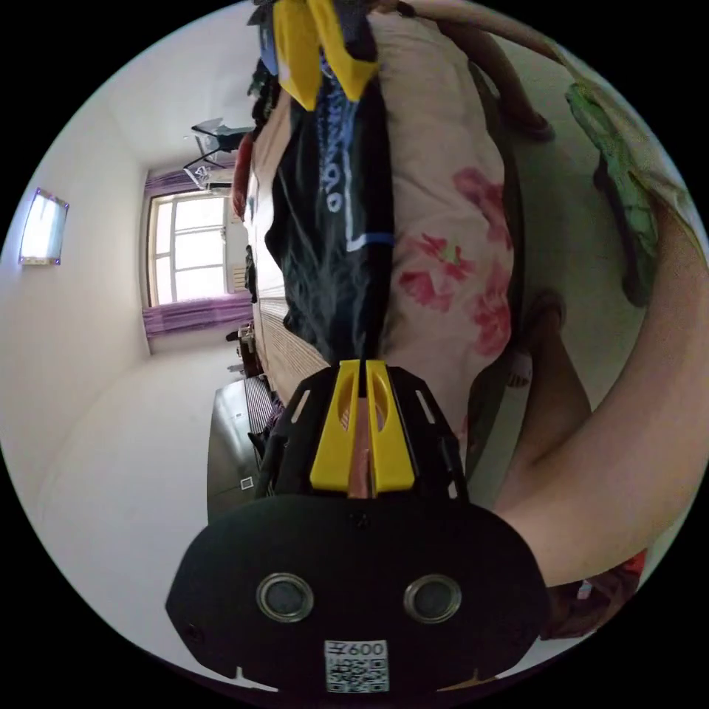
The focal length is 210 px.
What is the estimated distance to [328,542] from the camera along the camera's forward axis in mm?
41

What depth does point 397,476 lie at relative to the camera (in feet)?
0.21

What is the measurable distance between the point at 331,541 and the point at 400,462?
0.117 ft

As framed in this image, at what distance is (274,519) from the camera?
1.76 inches

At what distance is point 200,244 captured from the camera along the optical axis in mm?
3575

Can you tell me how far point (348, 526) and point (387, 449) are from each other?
0.107 feet

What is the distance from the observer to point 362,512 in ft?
0.16

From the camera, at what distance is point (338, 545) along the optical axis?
4.0cm

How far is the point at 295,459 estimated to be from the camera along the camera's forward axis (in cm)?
6.7

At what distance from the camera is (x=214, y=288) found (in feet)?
13.65

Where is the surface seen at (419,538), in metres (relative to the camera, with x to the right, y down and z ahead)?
(0.016, 0.046, 0.042)

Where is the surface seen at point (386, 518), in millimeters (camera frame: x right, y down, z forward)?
(7, 42, 46)

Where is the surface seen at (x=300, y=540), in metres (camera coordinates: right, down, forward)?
(-0.015, 0.046, 0.041)

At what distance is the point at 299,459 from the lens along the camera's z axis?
0.07 m
